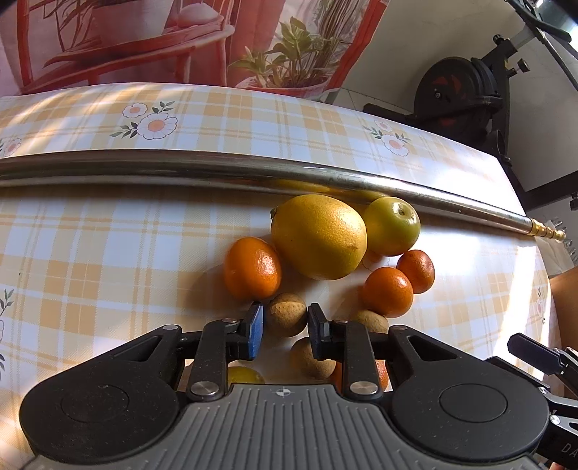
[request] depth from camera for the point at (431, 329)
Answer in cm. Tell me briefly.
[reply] The point at (431, 329) sits about 19.9 centimetres away.
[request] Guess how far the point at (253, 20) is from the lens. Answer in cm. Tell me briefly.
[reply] Its depth is about 43.2 centimetres.
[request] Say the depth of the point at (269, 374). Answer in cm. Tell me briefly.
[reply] 15.7 centimetres or so.
